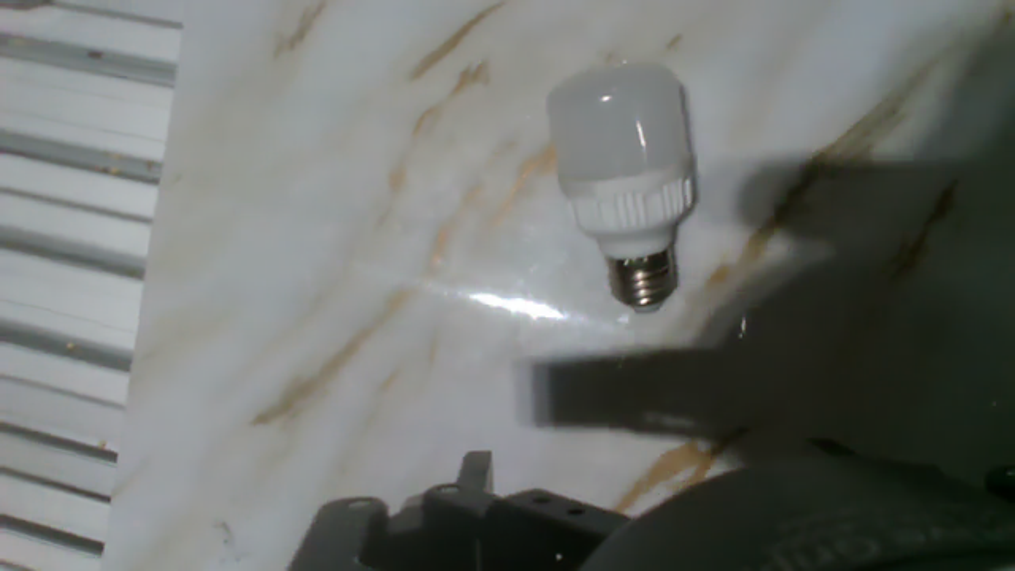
**Question:** How big is the light bulb along its longest side (meters)?
**Answer:** 0.091 metres

**Question:** gripper aperture needed for the light bulb (meters)?
**Answer:** 0.044 metres

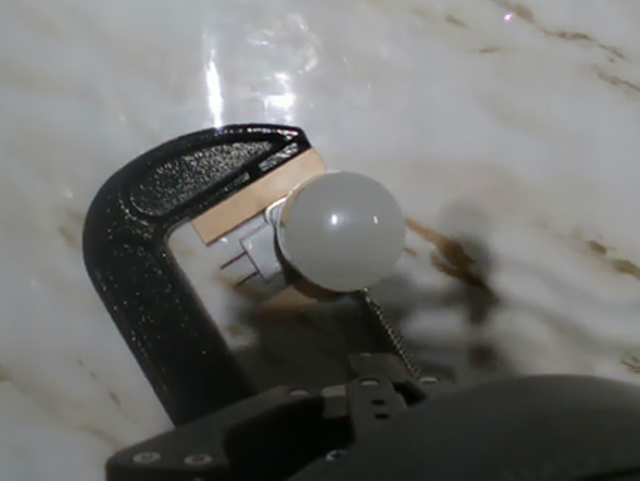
**Question:** gripper aperture needed for the bulb (meters)?
**Answer:** 0.050 metres

